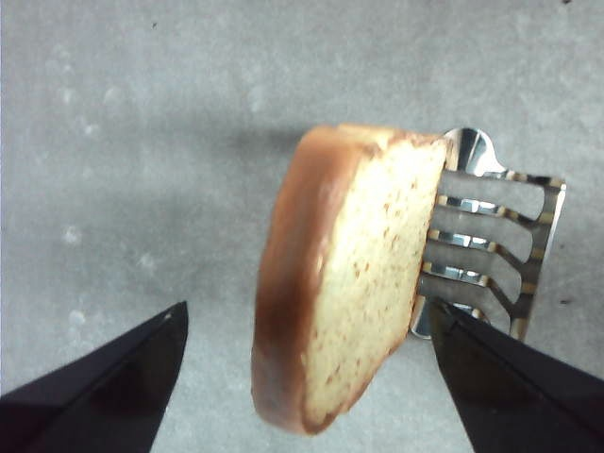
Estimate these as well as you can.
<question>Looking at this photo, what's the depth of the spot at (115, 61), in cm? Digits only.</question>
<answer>30.0</answer>
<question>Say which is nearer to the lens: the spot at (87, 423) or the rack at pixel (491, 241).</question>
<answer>spot at (87, 423)</answer>
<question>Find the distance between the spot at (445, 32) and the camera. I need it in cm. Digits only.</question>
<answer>22.4</answer>
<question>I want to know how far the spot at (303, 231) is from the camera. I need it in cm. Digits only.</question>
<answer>11.5</answer>
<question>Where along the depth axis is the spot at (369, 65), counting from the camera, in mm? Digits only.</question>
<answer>240</answer>
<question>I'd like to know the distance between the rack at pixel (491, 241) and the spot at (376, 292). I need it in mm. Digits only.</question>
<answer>96</answer>
